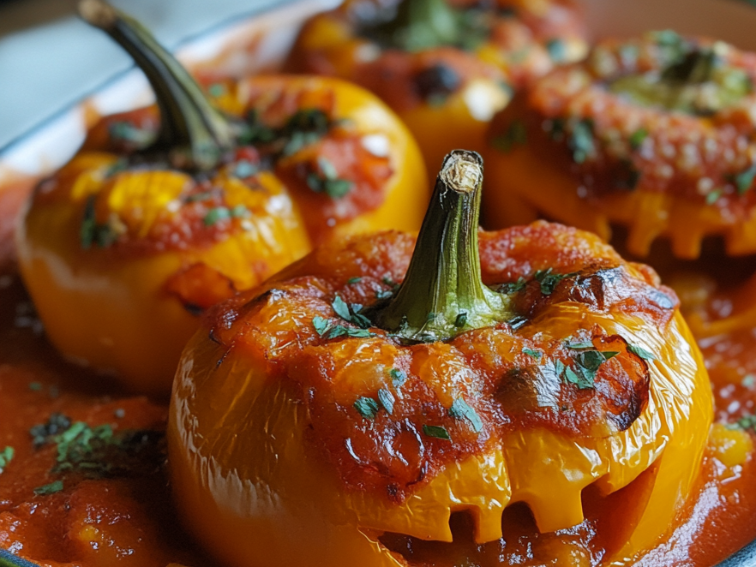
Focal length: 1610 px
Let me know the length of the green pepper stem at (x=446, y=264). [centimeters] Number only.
3.2
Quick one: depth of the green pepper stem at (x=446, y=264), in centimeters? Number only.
27.1
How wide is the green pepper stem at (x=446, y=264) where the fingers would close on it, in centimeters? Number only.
1.8
